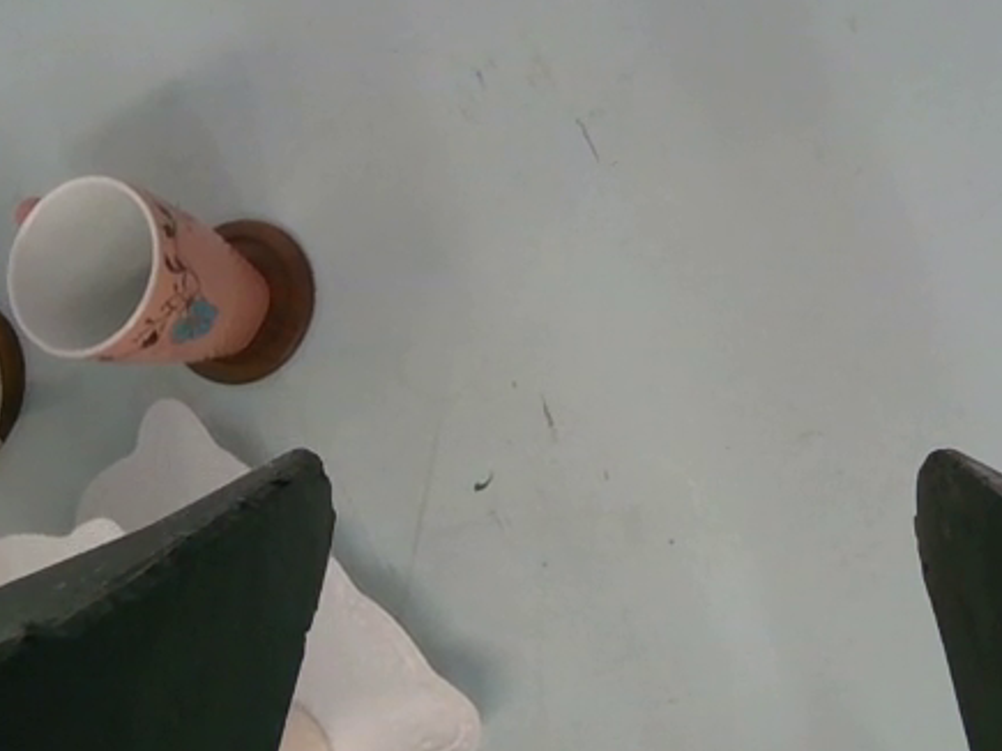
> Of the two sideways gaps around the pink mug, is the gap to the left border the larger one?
no
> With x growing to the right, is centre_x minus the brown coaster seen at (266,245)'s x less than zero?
no
